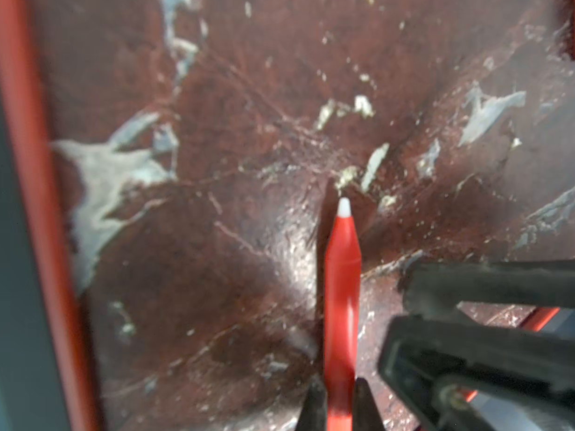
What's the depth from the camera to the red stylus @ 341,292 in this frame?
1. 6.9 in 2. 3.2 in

2. 3.2 in

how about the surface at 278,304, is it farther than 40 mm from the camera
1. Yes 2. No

1. Yes

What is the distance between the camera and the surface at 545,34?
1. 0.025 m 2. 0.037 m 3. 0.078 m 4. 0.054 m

3. 0.078 m

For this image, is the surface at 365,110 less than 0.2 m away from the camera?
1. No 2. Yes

2. Yes

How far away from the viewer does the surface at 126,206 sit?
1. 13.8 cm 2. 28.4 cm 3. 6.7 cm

3. 6.7 cm

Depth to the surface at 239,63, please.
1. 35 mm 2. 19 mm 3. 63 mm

3. 63 mm

